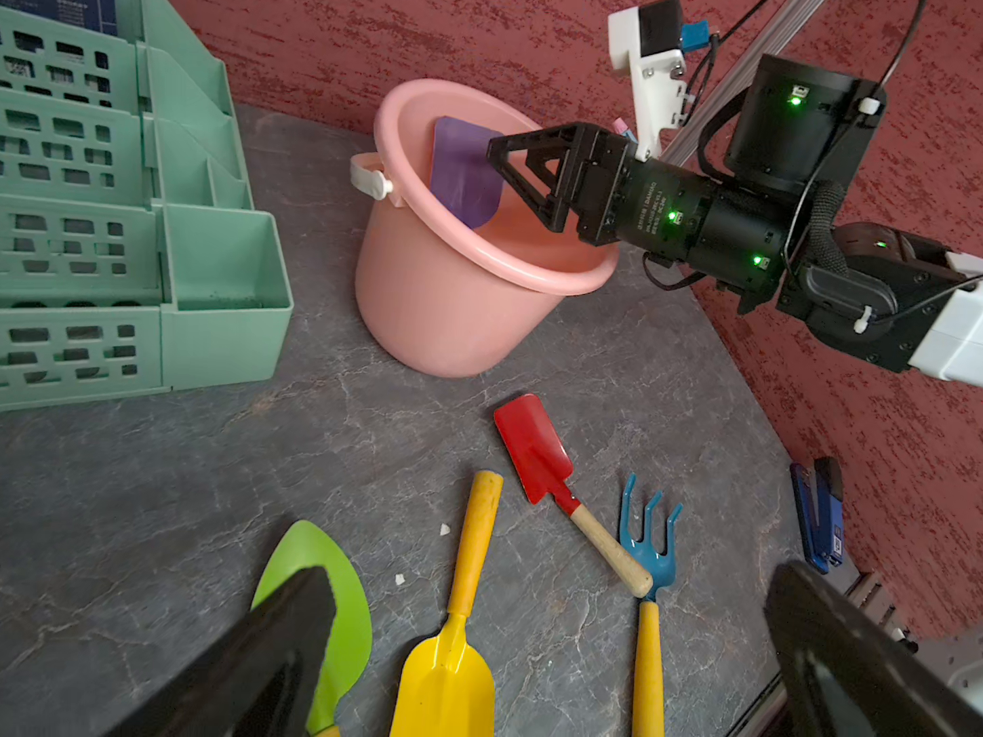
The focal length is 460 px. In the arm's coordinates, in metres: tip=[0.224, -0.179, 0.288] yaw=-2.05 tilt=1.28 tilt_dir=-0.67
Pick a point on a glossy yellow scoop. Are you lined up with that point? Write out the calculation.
Glossy yellow scoop: pixel (449, 690)
Going straight down, the gripper lands at: (293, 713)
Gap right in the image ≈ 0.094 m
Gap up in the image ≈ 0.015 m
Image right, in the arm's axes = (cos(yaw), sin(yaw)) = (cos(-2.05), sin(-2.05)) = (-0.461, -0.887)
Image up, in the arm's axes = (-sin(yaw), cos(yaw)) = (0.887, -0.461)
Move = gap right × image right + gap up × image up = 0.094 × (-0.461, -0.887) + 0.015 × (0.887, -0.461) = (-0.030, -0.090) m
New position = tip + move = (0.224, -0.179) + (-0.030, -0.090) = (0.194, -0.269) m
Length of the move = √((-0.030)² + (-0.090)²) = 0.095 m
Lined up (within 0.02 m)? 0.095 ≥ 0.02, so no
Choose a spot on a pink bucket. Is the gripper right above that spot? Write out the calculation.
Pink bucket: pixel (457, 291)
Going straight down, the gripper lands at: (293, 713)
Gap right in the image ≈ 0.010 m
Gap up in the image ≈ 0.218 m
Image right, in the arm's axes = (cos(yaw), sin(yaw)) = (cos(-2.05), sin(-2.05)) = (-0.461, -0.887)
Image up, in the arm's axes = (-sin(yaw), cos(yaw)) = (0.887, -0.461)
Move = gap right × image right + gap up × image up = 0.010 × (-0.461, -0.887) + 0.218 × (0.887, -0.461) = (0.189, -0.109) m
New position = tip + move = (0.224, -0.179) + (0.189, -0.109) = (0.413, -0.288) m
Length of the move = √(0.189² + (-0.109)²) = 0.218 m
Lined up (within 0.02 m)? 0.218 ≥ 0.02, so no
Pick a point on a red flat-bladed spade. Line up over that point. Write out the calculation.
Red flat-bladed spade: pixel (539, 455)
Going straight down, the gripper lands at: (293, 713)
Gap right in the image ≈ 0.162 m
Gap up in the image ≈ 0.199 m
Image right, in the arm's axes = (cos(yaw), sin(yaw)) = (cos(-2.05), sin(-2.05)) = (-0.461, -0.887)
Image up, in the arm's axes = (-sin(yaw), cos(yaw)) = (0.887, -0.461)
Move = gap right × image right + gap up × image up = 0.162 × (-0.461, -0.887) + 0.199 × (0.887, -0.461) = (0.102, -0.235) m
New position = tip + move = (0.224, -0.179) + (0.102, -0.235) = (0.326, -0.414) m
Length of the move = √(0.102² + (-0.235)²) = 0.256 m
Lined up already (within 0.02 m)? 0.256 ≥ 0.02, so no
